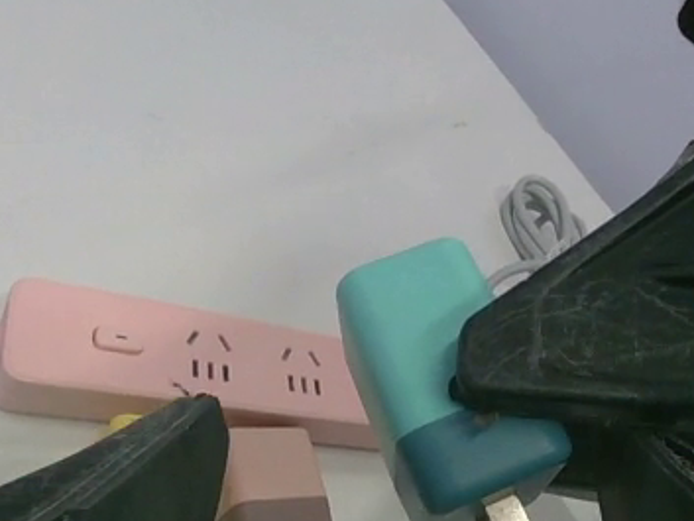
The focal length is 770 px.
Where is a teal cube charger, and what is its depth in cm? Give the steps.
Location: (405, 307)
Edge pixels: (382, 260), (497, 495)
Size in pixels = sqrt((497 - 382)^2 + (495 - 260)^2) = 262 px
True size: about 4.3 cm
Depth = focal length * true size / size in pixels = 770 * 4.3 / 262 = 12.6 cm
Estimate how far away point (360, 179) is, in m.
0.477
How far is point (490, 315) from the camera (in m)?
0.120
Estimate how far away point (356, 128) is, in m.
0.503
